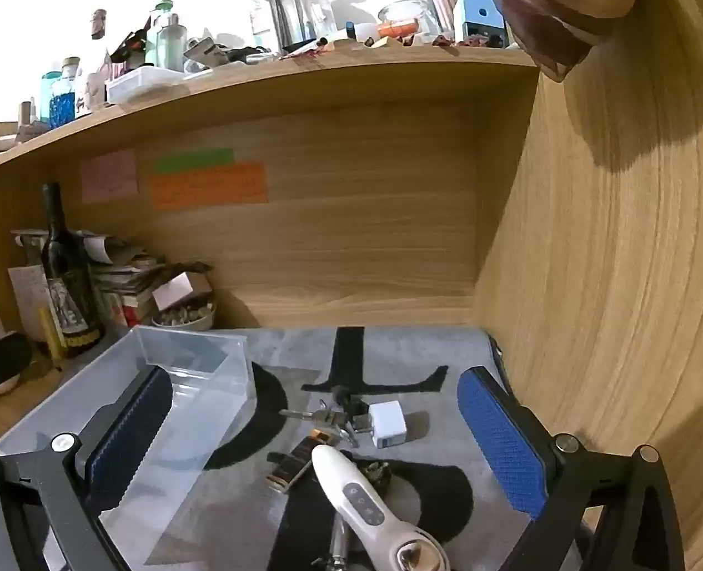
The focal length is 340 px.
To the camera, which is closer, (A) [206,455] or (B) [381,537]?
(B) [381,537]

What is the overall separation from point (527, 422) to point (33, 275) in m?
0.66

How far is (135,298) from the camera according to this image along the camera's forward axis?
0.45m

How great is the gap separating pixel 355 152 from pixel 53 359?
0.61m

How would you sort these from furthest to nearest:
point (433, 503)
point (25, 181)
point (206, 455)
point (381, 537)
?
1. point (25, 181)
2. point (206, 455)
3. point (433, 503)
4. point (381, 537)

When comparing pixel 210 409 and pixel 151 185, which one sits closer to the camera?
pixel 210 409

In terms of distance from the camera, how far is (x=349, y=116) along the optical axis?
450mm

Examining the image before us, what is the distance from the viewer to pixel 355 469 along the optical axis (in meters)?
0.24

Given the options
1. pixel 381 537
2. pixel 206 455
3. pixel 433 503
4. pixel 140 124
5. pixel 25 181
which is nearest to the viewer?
pixel 381 537

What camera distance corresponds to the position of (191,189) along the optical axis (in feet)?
1.63

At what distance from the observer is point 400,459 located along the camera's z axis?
287 mm

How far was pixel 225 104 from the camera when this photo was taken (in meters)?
0.32

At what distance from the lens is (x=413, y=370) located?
419mm

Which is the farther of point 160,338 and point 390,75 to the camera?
point 160,338

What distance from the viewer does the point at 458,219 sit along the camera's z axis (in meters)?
0.49

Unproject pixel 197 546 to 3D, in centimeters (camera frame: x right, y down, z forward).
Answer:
(-11.0, 20.3, 18.6)

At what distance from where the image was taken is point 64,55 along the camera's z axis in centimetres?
39.0

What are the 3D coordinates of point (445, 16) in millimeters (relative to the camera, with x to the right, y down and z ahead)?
(130, -332, 321)

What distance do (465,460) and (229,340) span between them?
0.27 m

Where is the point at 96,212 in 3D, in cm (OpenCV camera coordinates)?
(-48.3, -13.9, 51.4)

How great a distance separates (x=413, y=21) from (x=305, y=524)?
0.45m

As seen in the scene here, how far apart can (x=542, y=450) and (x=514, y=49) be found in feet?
1.02

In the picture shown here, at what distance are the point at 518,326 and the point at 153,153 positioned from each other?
1.952 ft
